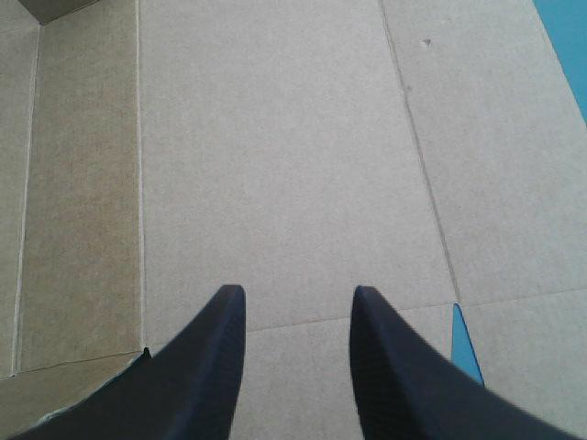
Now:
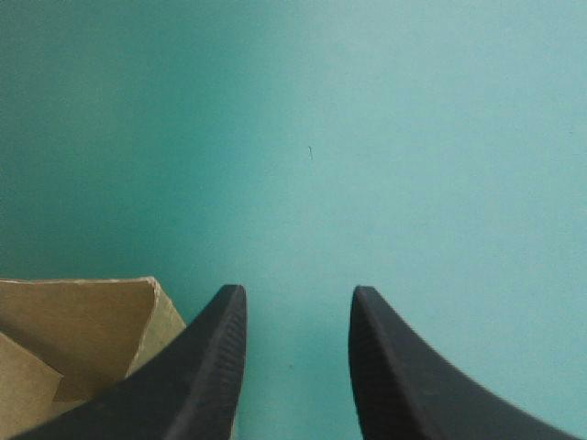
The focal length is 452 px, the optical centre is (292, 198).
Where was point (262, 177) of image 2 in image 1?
[307, 49]
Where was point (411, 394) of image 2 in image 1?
on the gripper
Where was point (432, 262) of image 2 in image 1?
[512, 120]
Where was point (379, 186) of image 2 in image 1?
[441, 47]
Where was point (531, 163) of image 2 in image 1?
out of view
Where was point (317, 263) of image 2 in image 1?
[374, 131]
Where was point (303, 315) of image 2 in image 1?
[361, 185]
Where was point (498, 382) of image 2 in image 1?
out of view
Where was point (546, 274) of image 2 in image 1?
out of view
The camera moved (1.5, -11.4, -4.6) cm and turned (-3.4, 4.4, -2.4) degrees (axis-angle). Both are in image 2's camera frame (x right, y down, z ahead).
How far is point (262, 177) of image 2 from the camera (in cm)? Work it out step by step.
Same point in image 1: (307, 49)
Lens distortion: small
Corrected for the turn = (307, 49) rotated by (3.4, -4.4, 2.4) degrees = (279, 19)
Parallax in y = 19 − 177 = -158 px
Pixels from centre = 19 − 198 = -179 px
Depth = (focal length × move down − pixels from centre × move ahead) ÷ parallax = (452 × (-11.4) − (-179) × (-4.6)) ÷ (-158) = (-5152.8 − 823.4) ÷ (-158) = -5976.2 ÷ (-158) = 37.8 cm
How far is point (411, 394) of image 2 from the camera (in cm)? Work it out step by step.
Same point in image 1: it moves with the camera, so can't triangulate
Depth by eye ≈ 7.2 cm
